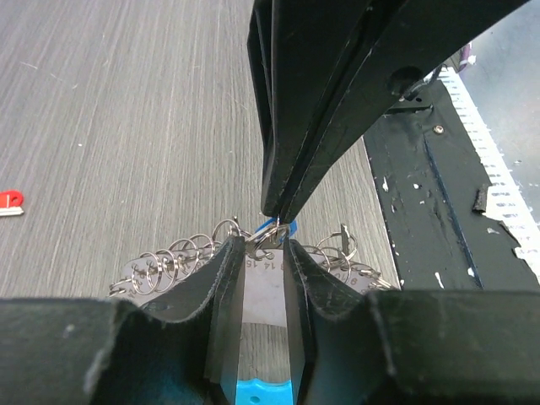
Question: Along the gripper's axis, how far is the light red key at column 12, row 198 ahead of the jaws? Use inches. Number only.
Answer: 4.6

Question: how far is the light red key at column 12, row 198 off the gripper centerline, left or right? Use inches. Number only. Use signs: + is right.
Answer: -9.2

Question: I need to know whether the blue strip at column 256, row 391 is less than 3 in from the hand's fingertips. Yes or no?
Answer: No.

